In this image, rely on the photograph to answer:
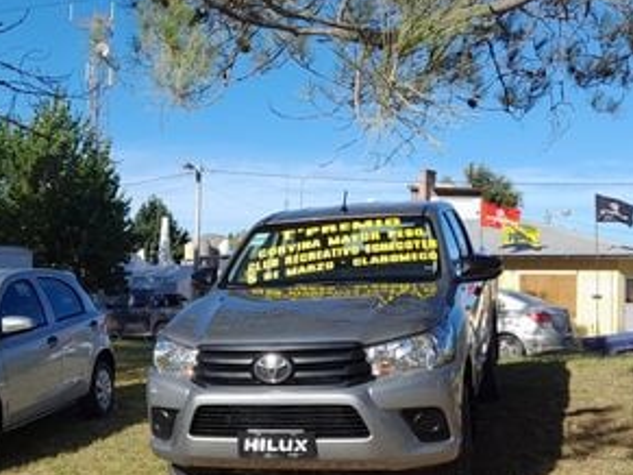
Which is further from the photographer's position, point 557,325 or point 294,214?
point 557,325

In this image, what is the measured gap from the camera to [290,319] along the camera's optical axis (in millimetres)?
5769

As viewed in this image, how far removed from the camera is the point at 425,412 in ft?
17.9

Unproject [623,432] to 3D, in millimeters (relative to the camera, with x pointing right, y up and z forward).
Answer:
(2310, -1472, 7863)

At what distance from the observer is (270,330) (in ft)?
18.5

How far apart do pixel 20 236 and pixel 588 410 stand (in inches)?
1154

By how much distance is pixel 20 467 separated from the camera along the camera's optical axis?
24.1 feet

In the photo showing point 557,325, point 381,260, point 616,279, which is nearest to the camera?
point 381,260

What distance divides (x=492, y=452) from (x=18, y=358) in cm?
364

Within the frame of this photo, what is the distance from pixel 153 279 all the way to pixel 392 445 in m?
36.9

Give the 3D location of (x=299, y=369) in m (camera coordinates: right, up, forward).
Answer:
(-0.09, -0.71, 5.50)

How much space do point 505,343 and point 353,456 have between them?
1372cm

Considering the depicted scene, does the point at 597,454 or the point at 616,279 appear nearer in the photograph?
the point at 597,454

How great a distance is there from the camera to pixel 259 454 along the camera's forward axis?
549 centimetres

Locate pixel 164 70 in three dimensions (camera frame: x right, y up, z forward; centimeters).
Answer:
(-96, 105, 646)

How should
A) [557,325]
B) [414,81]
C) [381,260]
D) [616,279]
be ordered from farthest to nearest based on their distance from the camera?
[616,279] → [557,325] → [381,260] → [414,81]

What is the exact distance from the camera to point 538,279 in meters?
39.1

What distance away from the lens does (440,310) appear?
19.4 feet

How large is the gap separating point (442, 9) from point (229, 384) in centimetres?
228

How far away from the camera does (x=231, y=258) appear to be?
733 cm

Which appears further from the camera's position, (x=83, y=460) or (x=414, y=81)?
(x=83, y=460)

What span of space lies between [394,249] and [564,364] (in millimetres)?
4850

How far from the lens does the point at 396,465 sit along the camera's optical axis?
17.9 ft
